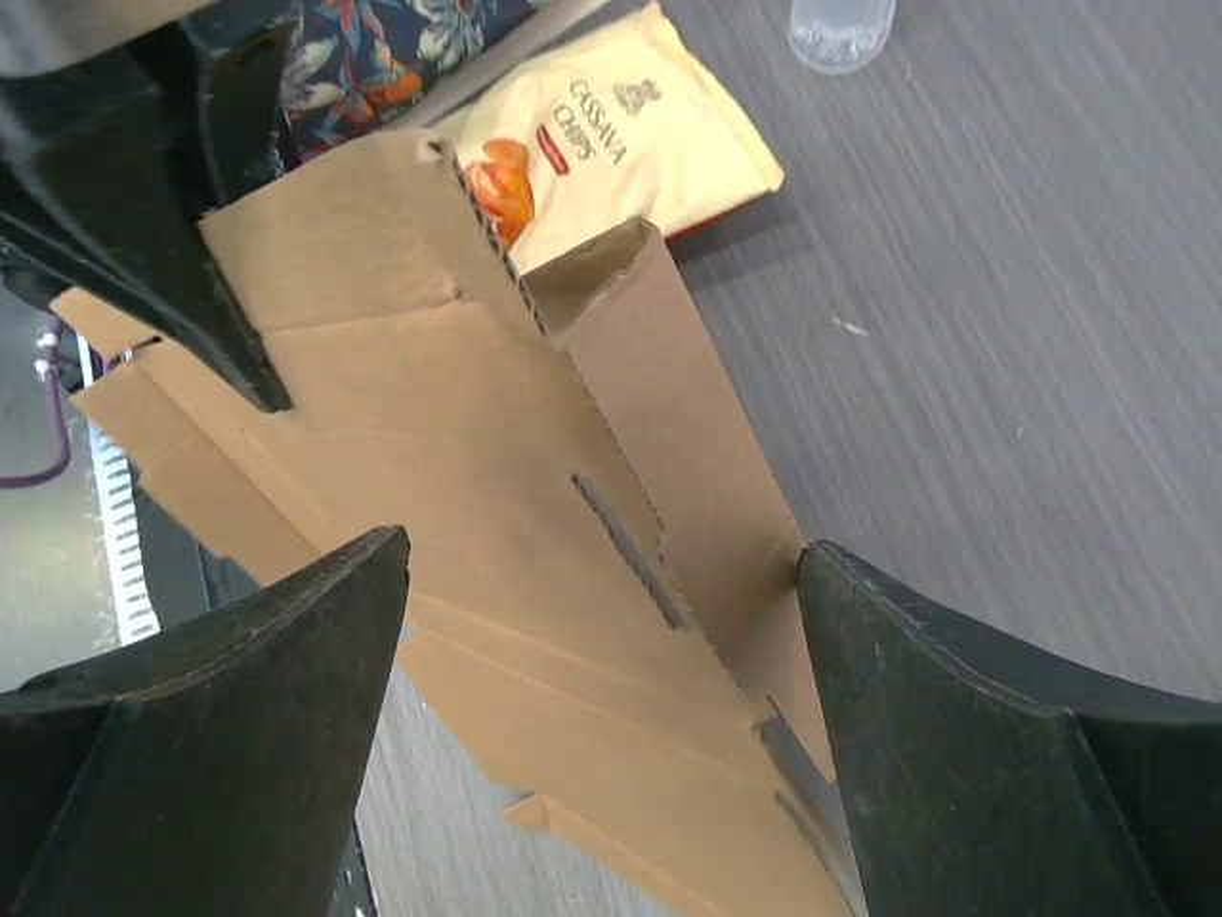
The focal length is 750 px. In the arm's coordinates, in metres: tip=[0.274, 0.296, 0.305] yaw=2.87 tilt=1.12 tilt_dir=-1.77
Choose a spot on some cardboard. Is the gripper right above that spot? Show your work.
Cardboard: pixel (548, 425)
Going straight down, the gripper lands at: (600, 548)
Offset right in the picture ~ -0.005 m
Offset up in the picture ~ 0.019 m
Picture right, in the arm's axes = (cos(yaw), sin(yaw)) = (cos(2.87), sin(2.87)) = (-0.963, 0.268)
Picture up, in the arm's axes = (-sin(yaw), cos(yaw)) = (-0.268, -0.963)
Move = offset right * picture right + offset up * picture up = -0.005 * (-0.963, 0.268) + 0.019 * (-0.268, -0.963) = (0.000, -0.020) m
New position = tip + move = (0.274, 0.296) + (0.000, -0.020) = (0.274, 0.276) m
Length of the move = sqrt(0.000**2 + (-0.020)**2) = 0.02000 m
Lined up (within 0.02 m)? 0.02000 >= 0.02, so no
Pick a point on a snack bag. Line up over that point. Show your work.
Snack bag: pixel (608, 128)
Going straight down, the gripper lands at: (600, 548)
Offset right in the picture ~ -0.035 m
Offset up in the picture ~ 0.279 m
Picture right, in the arm's axes = (cos(yaw), sin(yaw)) = (cos(2.87), sin(2.87)) = (-0.963, 0.268)
Picture up, in the arm's axes = (-sin(yaw), cos(yaw)) = (-0.268, -0.963)
Move = offset right * picture right + offset up * picture up = -0.035 * (-0.963, 0.268) + 0.279 * (-0.268, -0.963) = (-0.041, -0.278) m
New position = tip + move = (0.274, 0.296) + (-0.041, -0.278) = (0.233, 0.018) m
Length of the move = sqrt((-0.041)**2 + (-0.278)**2) = 0.281 m
Lined up before the move (within 0.02 m)? 0.281 >= 0.02, so no
